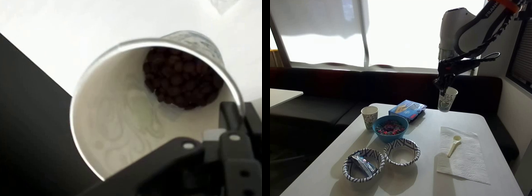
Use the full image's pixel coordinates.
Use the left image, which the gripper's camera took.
Q1. The cup @ (123, 117) — depth? Roughly is fine. Tell me briefly.
A1. Looks like 8 inches.

Q2. Less than 30 inches from the camera: is that where the point at (12, 101) is? Write 1 for yes and 0 for no.
A2. 1

Q3. what is distance of the point at (24, 30) to the camera
Roughly is fine. Tell me briefly.
A3. 16 inches.

Q4. Find the distance between the point at (132, 38) and the camera. Roughly is fine. Tell me briefly.
A4. Roughly 15 inches.

Q5. Is it the case that the point at (129, 121) lies farther from the camera than the point at (260, 41)? Write 1 for yes and 0 for no.
A5. 0

Q6. Identify the one closer to the camera: the point at (156, 163) or the point at (103, 136). Tell me briefly.
A6. The point at (156, 163) is closer.

